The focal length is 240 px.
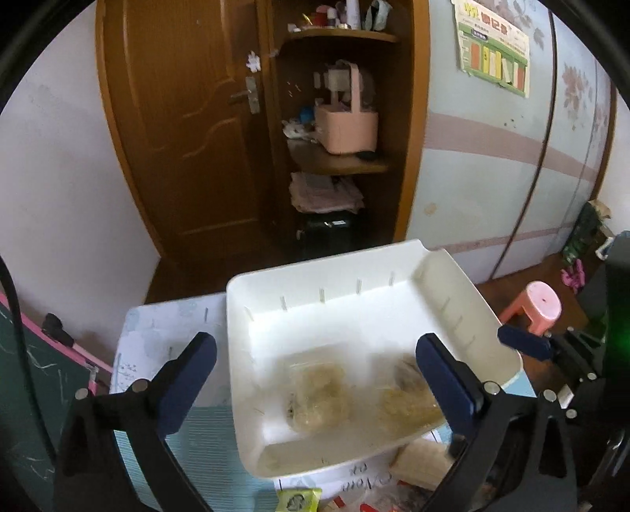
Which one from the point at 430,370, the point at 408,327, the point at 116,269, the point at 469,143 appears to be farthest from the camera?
the point at 116,269

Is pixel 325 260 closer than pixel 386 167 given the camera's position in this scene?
Yes

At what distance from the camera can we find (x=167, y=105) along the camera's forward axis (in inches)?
32.44

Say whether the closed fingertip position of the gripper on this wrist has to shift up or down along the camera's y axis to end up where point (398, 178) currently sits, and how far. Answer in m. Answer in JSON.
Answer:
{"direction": "up", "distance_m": 0.304}

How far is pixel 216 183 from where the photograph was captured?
46.81 inches

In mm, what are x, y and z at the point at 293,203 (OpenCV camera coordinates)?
(-87, -288, 1069)

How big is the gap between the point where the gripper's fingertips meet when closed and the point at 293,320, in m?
0.233

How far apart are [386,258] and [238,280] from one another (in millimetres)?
212

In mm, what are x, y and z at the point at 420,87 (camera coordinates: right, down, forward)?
(275, -459, 448)

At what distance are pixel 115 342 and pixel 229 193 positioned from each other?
99.4 centimetres

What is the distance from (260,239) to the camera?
4.927 feet

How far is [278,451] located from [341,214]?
3.055 feet

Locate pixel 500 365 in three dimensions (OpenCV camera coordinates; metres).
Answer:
(0.233, 0.123, 0.216)

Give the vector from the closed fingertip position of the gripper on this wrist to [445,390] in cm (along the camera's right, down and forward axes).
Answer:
(5.3, 1.4, -5.4)

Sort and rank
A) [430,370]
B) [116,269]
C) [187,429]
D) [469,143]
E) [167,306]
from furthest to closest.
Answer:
[116,269] → [469,143] → [167,306] → [187,429] → [430,370]

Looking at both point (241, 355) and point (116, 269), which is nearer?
point (241, 355)

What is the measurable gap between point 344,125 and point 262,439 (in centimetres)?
79.7

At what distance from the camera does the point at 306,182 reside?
1.074m

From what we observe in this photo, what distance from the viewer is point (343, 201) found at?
97.4cm

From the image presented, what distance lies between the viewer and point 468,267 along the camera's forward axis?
1062 mm

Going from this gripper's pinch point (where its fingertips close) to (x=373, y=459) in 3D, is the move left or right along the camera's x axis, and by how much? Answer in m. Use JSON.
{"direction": "right", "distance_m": 0.070}

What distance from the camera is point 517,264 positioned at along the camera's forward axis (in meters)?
1.181

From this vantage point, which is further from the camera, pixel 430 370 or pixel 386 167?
pixel 386 167

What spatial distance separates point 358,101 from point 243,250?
115.5cm

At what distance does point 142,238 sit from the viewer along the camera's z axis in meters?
1.194

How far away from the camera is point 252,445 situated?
18.2cm

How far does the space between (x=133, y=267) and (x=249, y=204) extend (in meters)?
0.771
